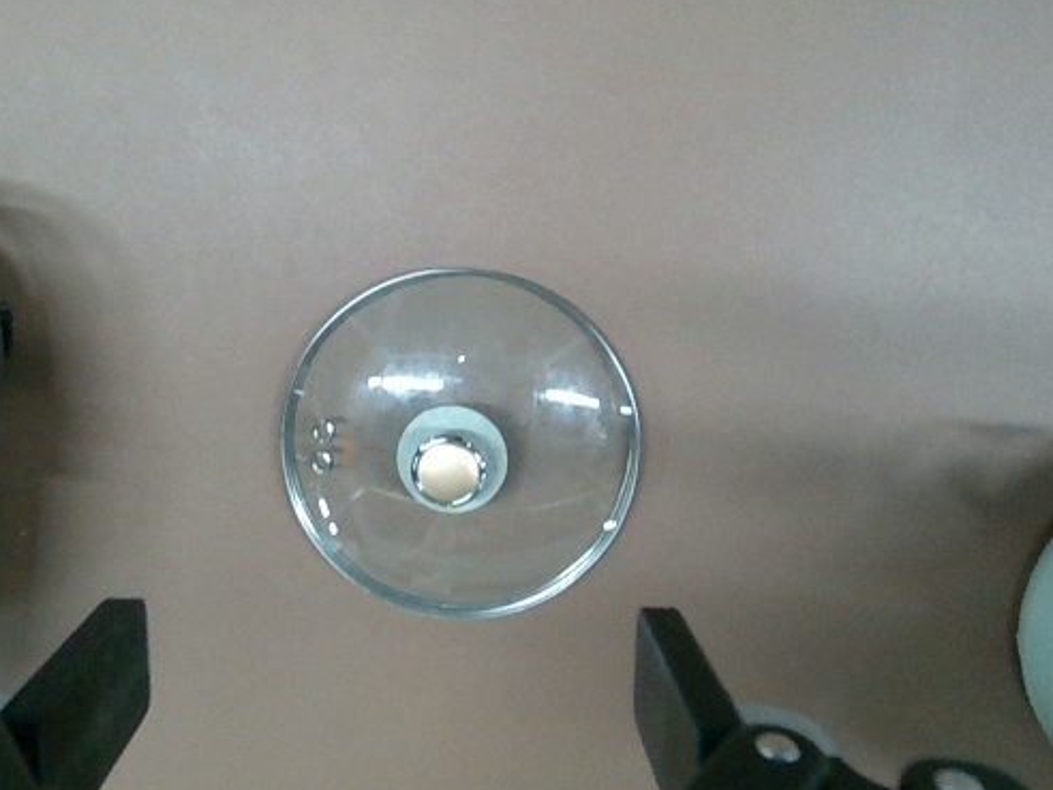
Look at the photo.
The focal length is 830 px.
> Determine the physical width of the lid. (in m)
0.244
